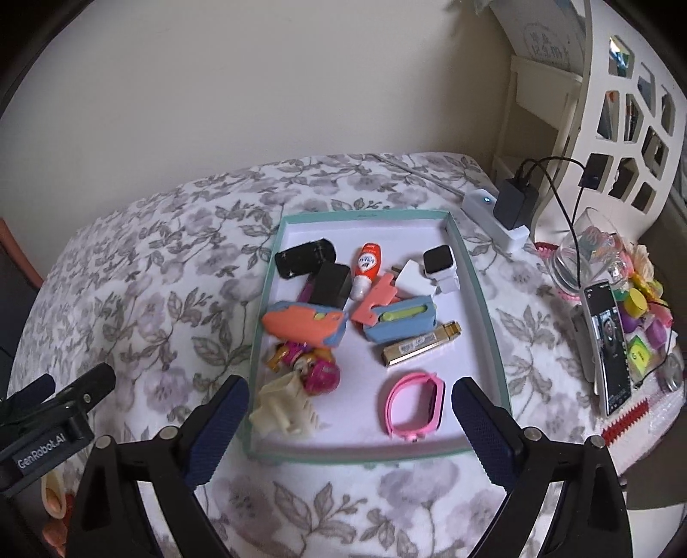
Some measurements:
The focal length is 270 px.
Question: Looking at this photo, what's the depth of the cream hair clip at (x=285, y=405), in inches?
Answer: 7.7in

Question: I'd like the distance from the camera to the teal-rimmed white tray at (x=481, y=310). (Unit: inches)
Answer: 10.0in

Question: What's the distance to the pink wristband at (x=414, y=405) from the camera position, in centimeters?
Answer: 22.4cm

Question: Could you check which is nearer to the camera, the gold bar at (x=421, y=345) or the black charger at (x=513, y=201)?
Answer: the gold bar

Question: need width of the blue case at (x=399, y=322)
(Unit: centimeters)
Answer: 3.7cm

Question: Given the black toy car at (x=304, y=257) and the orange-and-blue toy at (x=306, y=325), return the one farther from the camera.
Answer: the black toy car

